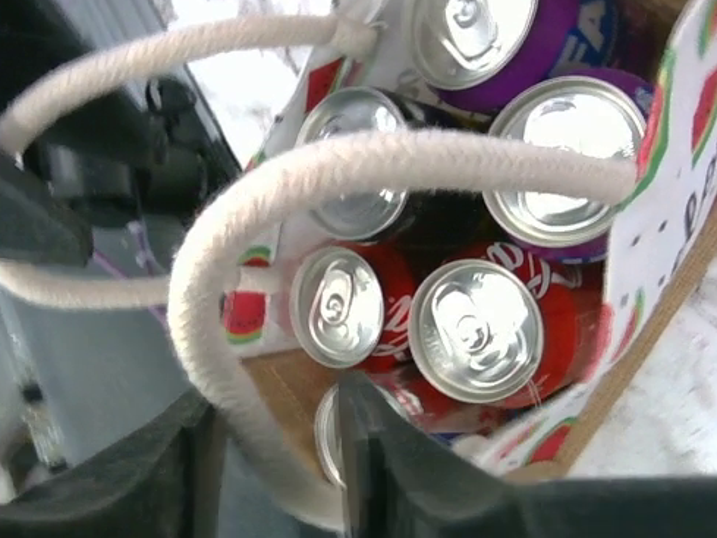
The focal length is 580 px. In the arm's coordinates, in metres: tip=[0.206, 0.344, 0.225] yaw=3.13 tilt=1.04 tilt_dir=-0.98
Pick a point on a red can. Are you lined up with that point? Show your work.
Red can: at (503, 318)
Going straight down, the gripper lands at: (460, 337)
Gap right in the picture ≈ 0.017 m
Gap up in the picture ≈ 0.008 m
Picture right, in the arm's axes = (cos(yaw), sin(yaw)) = (cos(3.13), sin(3.13)) = (-1.000, 0.012)
Picture up, in the arm's axes = (-sin(yaw), cos(yaw)) = (-0.012, -1.000)
Move = gap right · picture right + gap up · picture up = 0.017 · (-1.000, 0.012) + 0.008 · (-0.012, -1.000) = (-0.017, -0.008) m
Goal = tip + move = (0.206, 0.344) + (-0.017, -0.008) = (0.189, 0.336) m
Length of the move = √((-0.017)² + (-0.008)²) = 0.019 m
Lined up (within 0.02 m)? 0.019 < 0.02, so yes
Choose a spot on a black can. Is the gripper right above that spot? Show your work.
Black can: at (409, 219)
Going straight down, the gripper lands at: (460, 337)
Gap right in the picture ≈ -0.009 m
Gap up in the picture ≈ 0.044 m
Picture right, in the arm's axes = (cos(yaw), sin(yaw)) = (cos(3.13), sin(3.13)) = (-1.000, 0.012)
Picture up, in the arm's axes = (-sin(yaw), cos(yaw)) = (-0.012, -1.000)
Move = gap right · picture right + gap up · picture up = -0.009 · (-1.000, 0.012) + 0.044 · (-0.012, -1.000) = (0.008, -0.044) m
Goal = tip + move = (0.206, 0.344) + (0.008, -0.044) = (0.214, 0.300) m
Length of the move = √(0.008² + (-0.044)²) = 0.045 m
Lined up (within 0.02 m)? 0.045 ≥ 0.02, so no
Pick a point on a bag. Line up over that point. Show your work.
Bag: at (708, 138)
Going straight down, the gripper lands at: (460, 337)
Gap right in the picture ≈ 0.074 m
Gap up in the picture ≈ 0.065 m
Picture right, in the arm's axes = (cos(yaw), sin(yaw)) = (cos(3.13), sin(3.13)) = (-1.000, 0.012)
Picture up, in the arm's axes = (-sin(yaw), cos(yaw)) = (-0.012, -1.000)
Move = gap right · picture right + gap up · picture up = 0.074 · (-1.000, 0.012) + 0.065 · (-0.012, -1.000) = (-0.075, -0.064) m
Goal = tip + move = (0.206, 0.344) + (-0.075, -0.064) = (0.131, 0.280) m
Length of the move = √((-0.075)² + (-0.064)²) = 0.099 m
Lined up already (within 0.02 m)? 0.099 ≥ 0.02, so no
